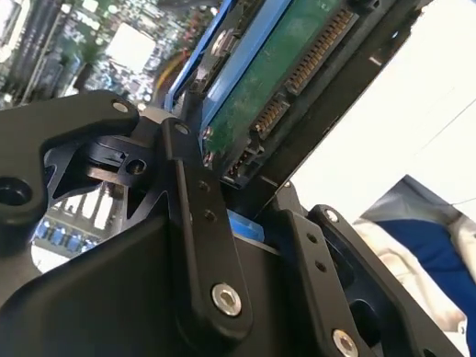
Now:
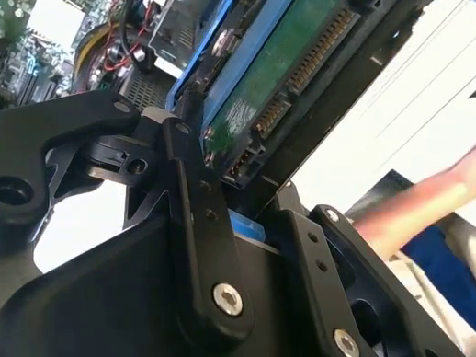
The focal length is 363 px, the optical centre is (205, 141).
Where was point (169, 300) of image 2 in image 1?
on the gripper
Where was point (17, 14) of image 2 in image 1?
[98, 42]
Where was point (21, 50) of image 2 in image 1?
[97, 71]
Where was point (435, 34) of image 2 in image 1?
[449, 57]
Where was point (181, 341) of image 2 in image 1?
on the gripper
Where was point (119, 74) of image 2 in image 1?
hidden
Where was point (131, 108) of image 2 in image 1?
on the gripper
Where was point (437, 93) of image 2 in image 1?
[451, 106]
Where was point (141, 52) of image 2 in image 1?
hidden
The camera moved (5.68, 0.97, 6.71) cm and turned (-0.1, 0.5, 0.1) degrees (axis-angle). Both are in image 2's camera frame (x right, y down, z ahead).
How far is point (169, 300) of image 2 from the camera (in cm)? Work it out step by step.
Match in image 1: it moves with the camera, so can't triangulate
Depth by eye ≈ 6.5 cm
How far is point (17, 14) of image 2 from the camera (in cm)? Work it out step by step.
Match in image 1: (98, 42)
Lens distortion: small
Corrected for the turn = (98, 42) rotated by (0.1, -0.5, -0.1) degrees = (94, 41)
Parallax in x = 94 - 17 = 77 px
Pixels from centre = 94 - 205 = -111 px
Depth = (focal length · move right - pixels from centre · move ahead) / parallax = (363 · 5.68 - (-111) · 6.71) / 77 = (2061.84 - (-744.81)) / 77 = 2806.65 / 77 = 36.5 cm
